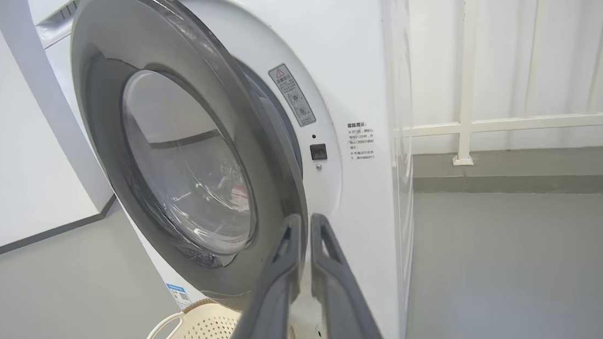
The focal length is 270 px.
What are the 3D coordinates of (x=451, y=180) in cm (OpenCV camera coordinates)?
(51.2, 3.9, 89.8)

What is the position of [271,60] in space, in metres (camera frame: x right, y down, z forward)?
(-0.036, -0.130, 0.317)

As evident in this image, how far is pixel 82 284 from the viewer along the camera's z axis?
35.79 inches

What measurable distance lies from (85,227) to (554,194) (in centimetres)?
208.3

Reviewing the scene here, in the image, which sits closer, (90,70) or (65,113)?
(90,70)

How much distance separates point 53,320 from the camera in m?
0.760

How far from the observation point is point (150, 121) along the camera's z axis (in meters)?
0.422

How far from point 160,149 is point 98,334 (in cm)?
62.1

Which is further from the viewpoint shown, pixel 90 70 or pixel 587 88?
pixel 587 88

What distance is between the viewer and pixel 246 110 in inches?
7.82

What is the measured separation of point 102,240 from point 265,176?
4.492 ft

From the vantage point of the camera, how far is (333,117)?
0.301m

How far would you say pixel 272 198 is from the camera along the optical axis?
22.6cm

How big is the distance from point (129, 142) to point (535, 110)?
3.755 ft

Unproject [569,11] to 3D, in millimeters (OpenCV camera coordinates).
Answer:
(760, -449, 722)

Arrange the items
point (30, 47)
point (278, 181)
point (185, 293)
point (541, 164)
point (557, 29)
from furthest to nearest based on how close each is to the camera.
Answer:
point (30, 47), point (541, 164), point (557, 29), point (185, 293), point (278, 181)

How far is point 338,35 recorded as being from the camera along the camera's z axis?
26.7cm

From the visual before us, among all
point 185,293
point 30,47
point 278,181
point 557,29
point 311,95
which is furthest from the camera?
point 30,47

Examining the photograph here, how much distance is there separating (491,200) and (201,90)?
3.164 feet

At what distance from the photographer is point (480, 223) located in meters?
0.777

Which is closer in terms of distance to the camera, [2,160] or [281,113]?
[281,113]

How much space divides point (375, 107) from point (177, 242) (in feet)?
1.369

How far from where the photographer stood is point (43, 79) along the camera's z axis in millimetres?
1224
